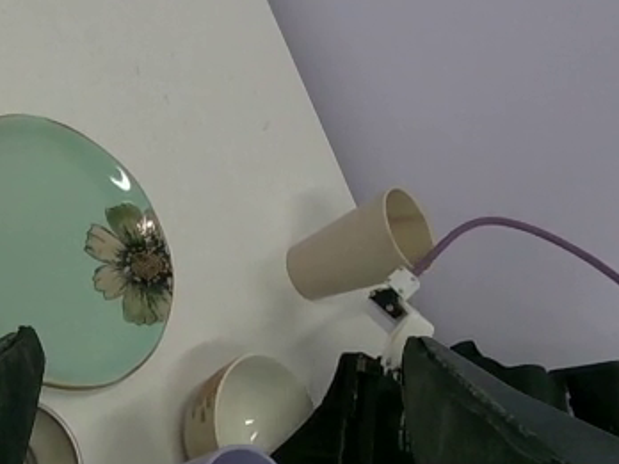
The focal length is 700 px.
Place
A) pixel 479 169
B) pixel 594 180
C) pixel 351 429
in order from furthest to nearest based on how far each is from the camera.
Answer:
1. pixel 479 169
2. pixel 594 180
3. pixel 351 429

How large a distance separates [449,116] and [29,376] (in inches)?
30.30

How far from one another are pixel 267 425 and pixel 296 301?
0.474 feet

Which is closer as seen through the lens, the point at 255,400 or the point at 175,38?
the point at 255,400

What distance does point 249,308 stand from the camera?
25.32 inches

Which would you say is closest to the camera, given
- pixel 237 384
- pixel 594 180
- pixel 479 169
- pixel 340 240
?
pixel 237 384

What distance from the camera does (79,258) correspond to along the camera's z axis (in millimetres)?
497

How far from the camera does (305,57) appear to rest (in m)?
0.933

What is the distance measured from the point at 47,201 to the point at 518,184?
0.548 metres

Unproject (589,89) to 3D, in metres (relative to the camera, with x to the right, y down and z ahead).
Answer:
(0.298, -0.151, 0.778)

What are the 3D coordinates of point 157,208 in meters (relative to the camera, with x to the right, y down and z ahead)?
(-0.131, -0.020, 0.592)

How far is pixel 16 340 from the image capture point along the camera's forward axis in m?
0.134

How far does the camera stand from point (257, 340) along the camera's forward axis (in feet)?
2.087

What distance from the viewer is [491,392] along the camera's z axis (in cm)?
10.9

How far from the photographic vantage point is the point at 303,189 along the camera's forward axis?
796mm

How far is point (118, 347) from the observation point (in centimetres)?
48.8

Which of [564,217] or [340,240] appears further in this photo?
[564,217]

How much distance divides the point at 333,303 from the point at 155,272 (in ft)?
0.883

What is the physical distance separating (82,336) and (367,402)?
0.681 ft

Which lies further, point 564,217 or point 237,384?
point 564,217

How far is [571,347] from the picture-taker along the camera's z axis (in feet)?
2.739

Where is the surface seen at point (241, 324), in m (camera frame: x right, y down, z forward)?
(-0.063, 0.084, 0.625)

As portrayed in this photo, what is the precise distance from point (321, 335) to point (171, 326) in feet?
0.682
